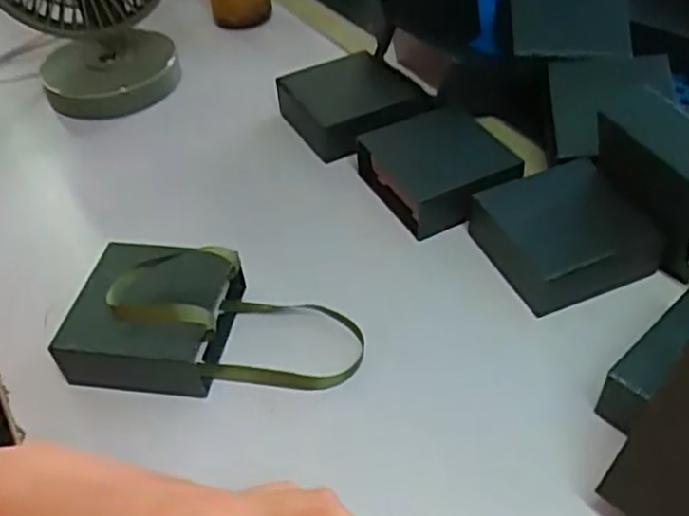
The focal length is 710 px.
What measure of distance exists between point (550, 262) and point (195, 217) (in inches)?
14.46

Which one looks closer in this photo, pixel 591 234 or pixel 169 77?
pixel 591 234

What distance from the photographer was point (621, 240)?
441 mm

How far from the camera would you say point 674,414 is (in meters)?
0.316

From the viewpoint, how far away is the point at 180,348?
1.293 ft

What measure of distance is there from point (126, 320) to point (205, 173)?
273 mm

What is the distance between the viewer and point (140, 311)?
390 mm

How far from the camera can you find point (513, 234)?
1.503 feet

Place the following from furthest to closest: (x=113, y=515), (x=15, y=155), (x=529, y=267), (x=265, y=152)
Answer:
(x=15, y=155), (x=265, y=152), (x=529, y=267), (x=113, y=515)

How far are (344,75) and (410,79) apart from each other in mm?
66

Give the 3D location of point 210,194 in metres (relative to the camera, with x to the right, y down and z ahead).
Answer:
(-0.125, -0.059, 0.660)

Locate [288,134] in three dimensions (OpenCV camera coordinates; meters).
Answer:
(-0.045, -0.099, 0.565)

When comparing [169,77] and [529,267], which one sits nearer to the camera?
[529,267]

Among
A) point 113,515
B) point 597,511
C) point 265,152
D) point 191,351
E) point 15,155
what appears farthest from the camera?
point 15,155

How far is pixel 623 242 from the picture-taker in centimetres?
44.0

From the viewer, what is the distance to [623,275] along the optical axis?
45.8 cm

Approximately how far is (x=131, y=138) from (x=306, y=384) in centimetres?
33.3

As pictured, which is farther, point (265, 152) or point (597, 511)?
point (265, 152)

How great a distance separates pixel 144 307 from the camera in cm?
38.9

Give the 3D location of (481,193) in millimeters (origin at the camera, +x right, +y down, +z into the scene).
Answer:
(93, -44, 480)

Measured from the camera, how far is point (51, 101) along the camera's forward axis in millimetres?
634

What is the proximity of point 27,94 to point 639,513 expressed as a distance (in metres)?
0.580

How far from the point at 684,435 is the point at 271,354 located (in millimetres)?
258
